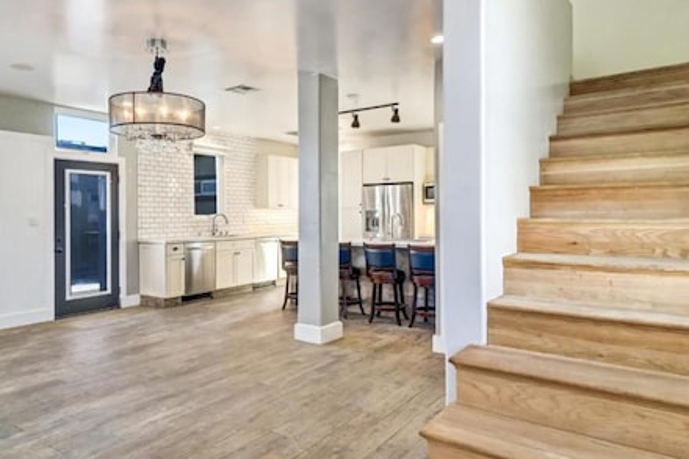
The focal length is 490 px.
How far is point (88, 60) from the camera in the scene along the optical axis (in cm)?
408

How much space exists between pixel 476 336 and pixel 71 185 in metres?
5.58

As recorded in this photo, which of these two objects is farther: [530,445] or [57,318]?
[57,318]

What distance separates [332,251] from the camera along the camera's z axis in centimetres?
503

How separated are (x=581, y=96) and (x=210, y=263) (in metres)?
5.22

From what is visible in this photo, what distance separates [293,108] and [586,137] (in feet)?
13.4

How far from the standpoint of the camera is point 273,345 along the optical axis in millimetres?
4743

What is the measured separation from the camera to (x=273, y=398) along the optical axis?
339cm

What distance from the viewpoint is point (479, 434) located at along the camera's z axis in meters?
1.69

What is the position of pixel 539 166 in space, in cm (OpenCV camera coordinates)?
(112, -37, 298)

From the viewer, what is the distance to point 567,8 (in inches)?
160

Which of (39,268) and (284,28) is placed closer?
(284,28)

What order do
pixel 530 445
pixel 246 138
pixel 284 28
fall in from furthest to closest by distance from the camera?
pixel 246 138
pixel 284 28
pixel 530 445

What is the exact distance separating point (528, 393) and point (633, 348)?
433 millimetres

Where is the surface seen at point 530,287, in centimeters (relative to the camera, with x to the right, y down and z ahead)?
(81, 26, 228)

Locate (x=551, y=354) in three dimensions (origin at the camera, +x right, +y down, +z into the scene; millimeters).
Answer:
(793, 485, 2009)

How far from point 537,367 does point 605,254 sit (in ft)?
2.86

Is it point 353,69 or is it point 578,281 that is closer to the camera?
point 578,281

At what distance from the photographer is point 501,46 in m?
2.29

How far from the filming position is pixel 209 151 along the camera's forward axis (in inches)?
306

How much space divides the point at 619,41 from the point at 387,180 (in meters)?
3.87

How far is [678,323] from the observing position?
1.82 m

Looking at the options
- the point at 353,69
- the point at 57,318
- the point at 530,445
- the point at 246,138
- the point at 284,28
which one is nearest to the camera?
the point at 530,445
